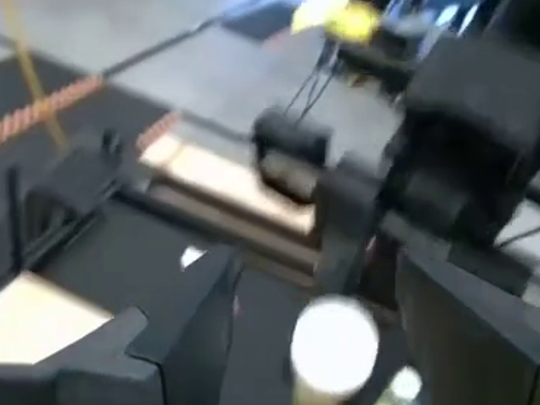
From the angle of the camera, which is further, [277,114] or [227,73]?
[227,73]

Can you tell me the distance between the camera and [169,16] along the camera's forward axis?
3.85 m

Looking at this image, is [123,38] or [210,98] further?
[123,38]

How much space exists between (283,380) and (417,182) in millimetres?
344

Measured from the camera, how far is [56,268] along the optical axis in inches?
20.50

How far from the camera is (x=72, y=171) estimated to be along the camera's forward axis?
1095 mm

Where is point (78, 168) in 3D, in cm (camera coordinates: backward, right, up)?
(-110.4, -44.9, 8.0)

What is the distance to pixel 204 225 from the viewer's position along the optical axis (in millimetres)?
627

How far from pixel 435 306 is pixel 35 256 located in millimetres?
511

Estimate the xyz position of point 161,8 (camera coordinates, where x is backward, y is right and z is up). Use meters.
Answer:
(-3.974, -0.923, 1.660)

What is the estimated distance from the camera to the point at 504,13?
0.20m

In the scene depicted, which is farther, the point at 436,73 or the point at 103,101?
the point at 103,101

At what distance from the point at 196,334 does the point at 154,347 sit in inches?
0.46

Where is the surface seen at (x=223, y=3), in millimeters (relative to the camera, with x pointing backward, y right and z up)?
(-4503, -453, 1922)

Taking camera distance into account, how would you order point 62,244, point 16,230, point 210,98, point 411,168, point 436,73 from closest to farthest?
point 436,73 < point 411,168 < point 16,230 < point 62,244 < point 210,98

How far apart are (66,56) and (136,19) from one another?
99.1 centimetres

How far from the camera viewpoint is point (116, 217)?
0.61m

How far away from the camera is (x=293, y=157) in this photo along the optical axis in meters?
0.24

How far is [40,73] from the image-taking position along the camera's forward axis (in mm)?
2575

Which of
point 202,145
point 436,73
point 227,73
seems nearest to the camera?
point 436,73

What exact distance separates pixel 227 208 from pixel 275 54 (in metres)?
3.39

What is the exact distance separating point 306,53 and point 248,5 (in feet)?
3.40

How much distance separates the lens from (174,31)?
3613 millimetres
